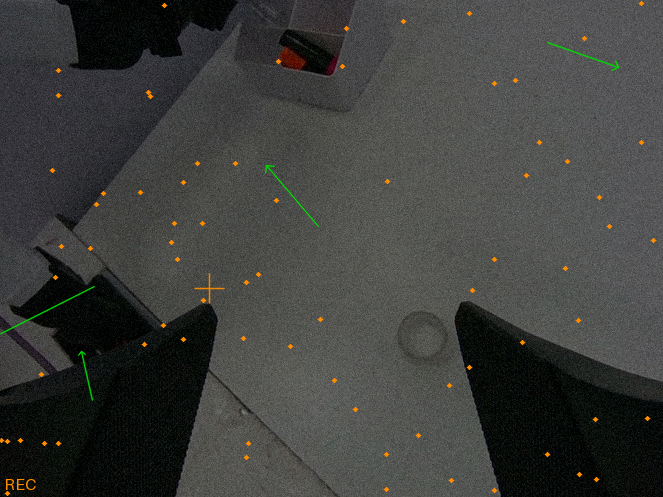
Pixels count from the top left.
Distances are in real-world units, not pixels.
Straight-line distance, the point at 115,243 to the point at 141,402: 63.7 centimetres.
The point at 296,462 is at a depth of 41.4 centimetres.
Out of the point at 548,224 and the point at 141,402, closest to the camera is the point at 141,402.
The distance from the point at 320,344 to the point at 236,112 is 41.8 centimetres.
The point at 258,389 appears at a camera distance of 46.3 centimetres.
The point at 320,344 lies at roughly 45.8 centimetres from the camera.
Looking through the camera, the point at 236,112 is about 66.4 centimetres away.
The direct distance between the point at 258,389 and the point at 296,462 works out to 9.0 centimetres.
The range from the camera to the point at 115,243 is 64.7 centimetres.
